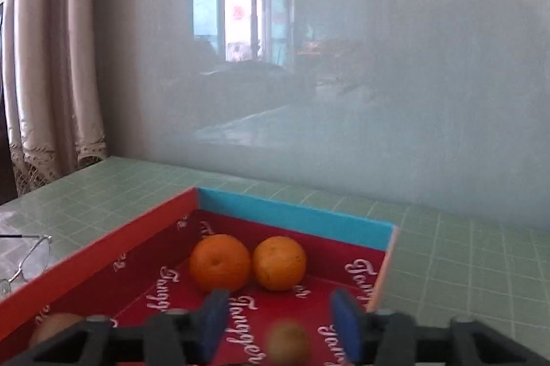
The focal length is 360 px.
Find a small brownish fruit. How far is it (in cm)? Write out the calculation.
Pixel: (288, 346)
Endpoints: (264, 351), (312, 343)
Span in pixels = √((312 - 264)² + (351 - 343)²) = 49 px
True span ≈ 2.7 cm
Depth = focal length · true span / span in pixels = 360 · 2.7 / 49 = 19.8 cm
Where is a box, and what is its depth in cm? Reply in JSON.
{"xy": [289, 214], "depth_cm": 27.2}
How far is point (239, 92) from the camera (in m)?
0.503
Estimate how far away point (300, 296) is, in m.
0.258
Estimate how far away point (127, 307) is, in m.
0.240
